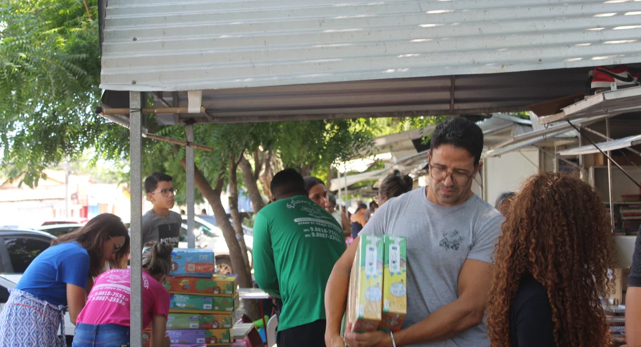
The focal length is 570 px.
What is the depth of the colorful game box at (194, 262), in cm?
441.0
